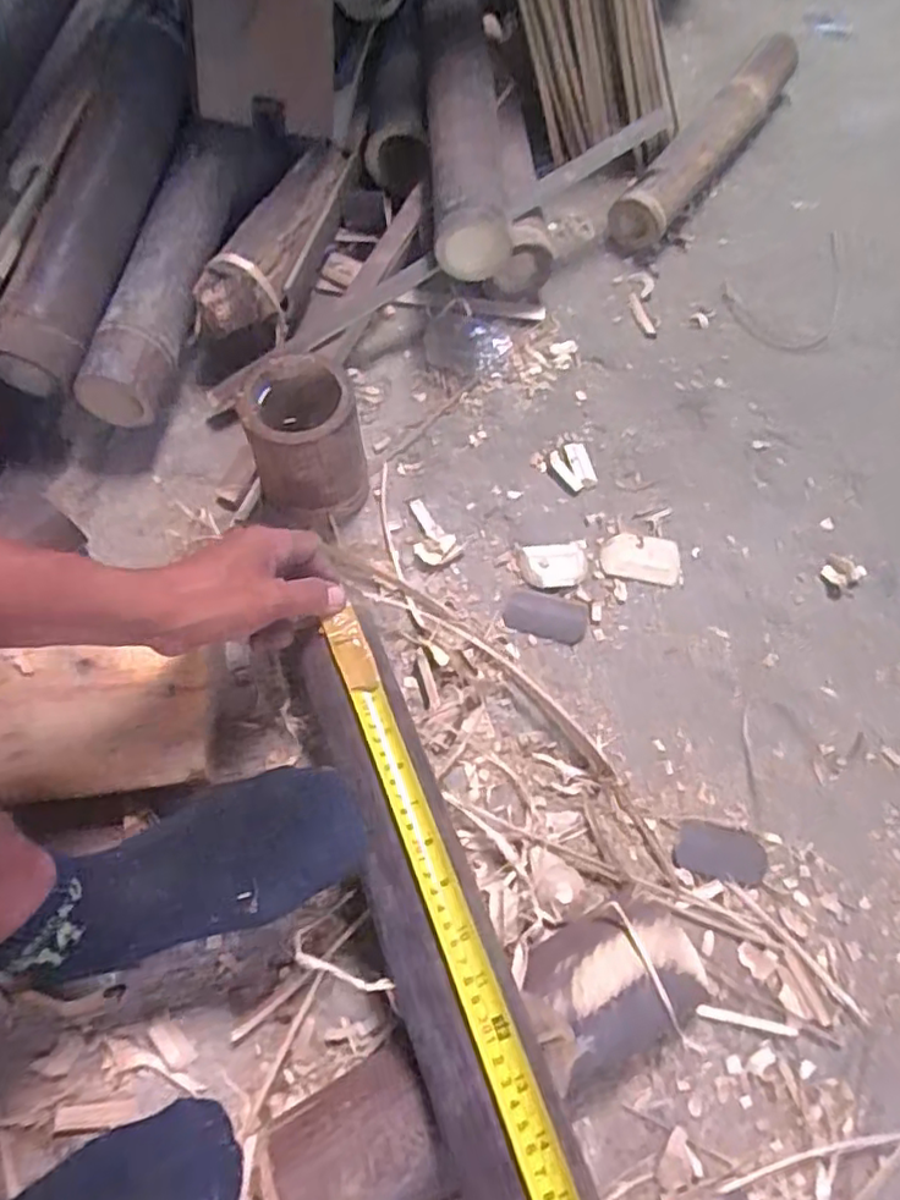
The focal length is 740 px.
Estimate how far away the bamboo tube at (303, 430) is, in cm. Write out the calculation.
Edges: (281, 358), (329, 525)
Real size ≈ 13.7 cm
Size in the image = √((329 − 281)² + (525 − 358)²) = 174 px
Distance from the camera = focal length × real size / size in the image = 740 × 13.7 / 174 = 58.3 cm
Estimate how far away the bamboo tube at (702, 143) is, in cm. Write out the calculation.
Edges: (797, 45), (613, 244)
Real size ≈ 30.4 cm
Size in the image = √((797 − 613)² + (244 − 45)²) = 271 px
Distance from the camera = focal length × real size / size in the image = 740 × 30.4 / 271 = 83.0 cm
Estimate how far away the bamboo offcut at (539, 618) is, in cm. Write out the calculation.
Edges: (502, 605), (588, 628)
Real size ≈ 7.2 cm
Size in the image = √((588 − 502)² + (628 − 605)²) = 89 px
Distance from the camera = focal length × real size / size in the image = 740 × 7.2 / 89 = 59.9 cm
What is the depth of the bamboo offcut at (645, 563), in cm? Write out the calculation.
Edges: (599, 554), (681, 567)
Real size ≈ 7.0 cm
Size in the image = √((681 − 599)² + (567 − 554)²) = 83 px
Distance from the camera = focal length × real size / size in the image = 740 × 7.0 / 83 = 62.4 cm
